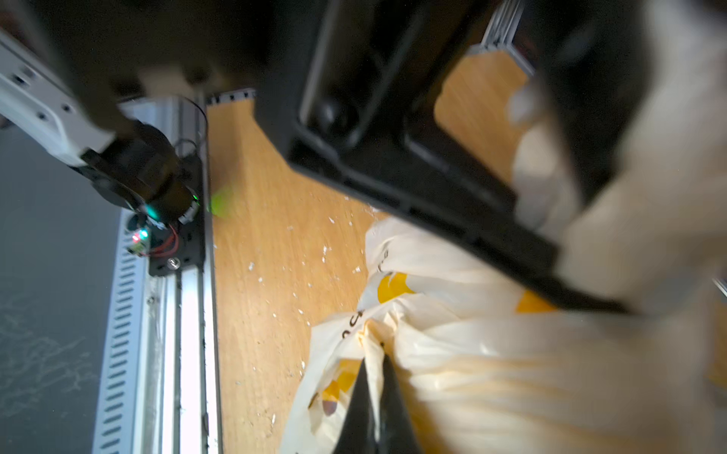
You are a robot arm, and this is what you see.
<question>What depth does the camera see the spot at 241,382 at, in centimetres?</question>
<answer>Somewhere near 31.6cm.</answer>
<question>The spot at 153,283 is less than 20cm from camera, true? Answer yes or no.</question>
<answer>no</answer>
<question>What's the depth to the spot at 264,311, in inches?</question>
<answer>I'd say 13.8in.</answer>
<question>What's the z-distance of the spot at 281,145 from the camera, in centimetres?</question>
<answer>The camera is 6.1cm from the spot at 281,145.</answer>
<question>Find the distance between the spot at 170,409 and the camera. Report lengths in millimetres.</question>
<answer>It's 302mm away.</answer>
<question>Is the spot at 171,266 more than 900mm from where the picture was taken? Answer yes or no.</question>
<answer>no</answer>
